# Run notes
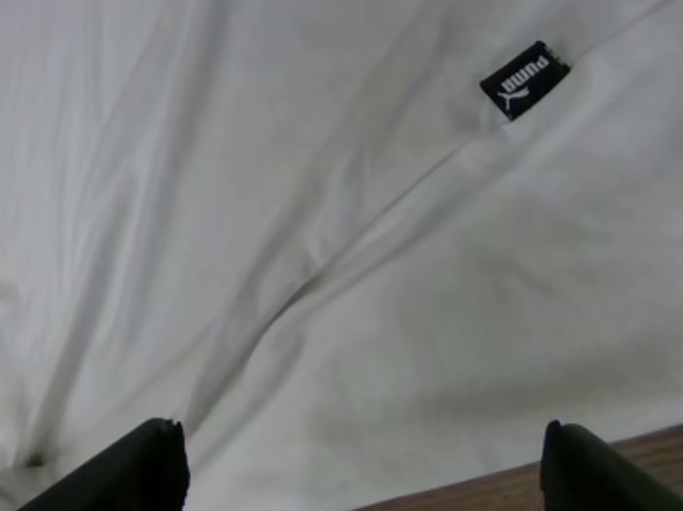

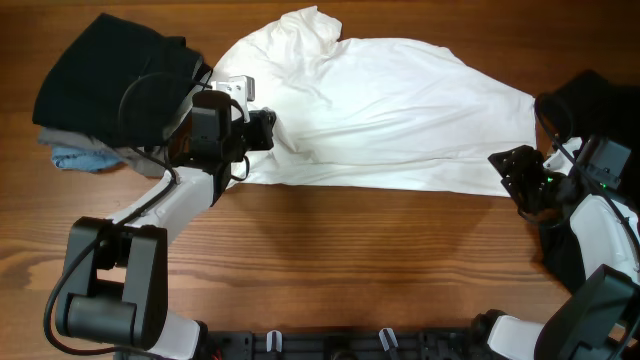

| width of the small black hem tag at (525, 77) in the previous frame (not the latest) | 1.1cm |
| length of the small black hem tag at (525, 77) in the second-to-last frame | 1.5cm |
